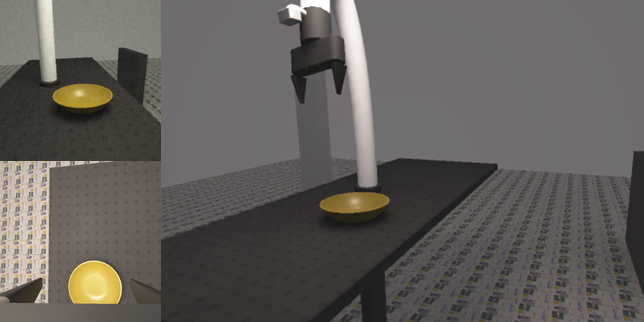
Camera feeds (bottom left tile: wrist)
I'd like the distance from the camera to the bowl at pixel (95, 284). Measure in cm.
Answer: 43.8 cm
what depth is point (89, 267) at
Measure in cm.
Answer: 43.4 cm
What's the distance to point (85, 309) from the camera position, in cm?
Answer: 7.4 cm
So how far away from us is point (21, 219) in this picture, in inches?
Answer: 55.5 in
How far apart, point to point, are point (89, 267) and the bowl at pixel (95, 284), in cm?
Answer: 6.5 cm
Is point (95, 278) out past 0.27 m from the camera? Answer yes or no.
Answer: yes
